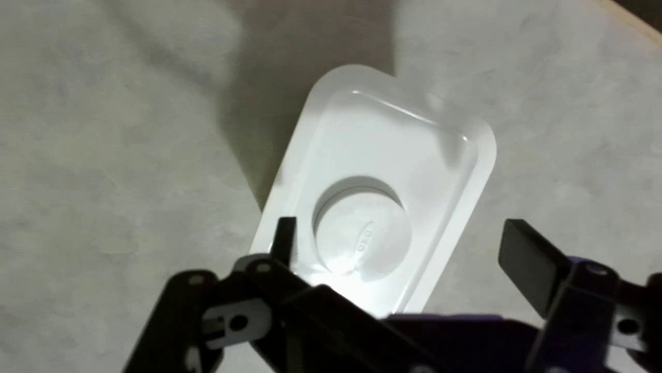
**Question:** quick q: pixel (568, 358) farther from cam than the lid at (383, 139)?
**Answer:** no

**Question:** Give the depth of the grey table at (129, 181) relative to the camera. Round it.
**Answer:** approx. 35 centimetres

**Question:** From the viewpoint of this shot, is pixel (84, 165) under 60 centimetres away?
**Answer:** yes

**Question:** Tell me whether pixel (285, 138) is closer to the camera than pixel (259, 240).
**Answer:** no

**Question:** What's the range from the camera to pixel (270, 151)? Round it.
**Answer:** approx. 36 centimetres

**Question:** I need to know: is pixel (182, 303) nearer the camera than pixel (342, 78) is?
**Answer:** yes

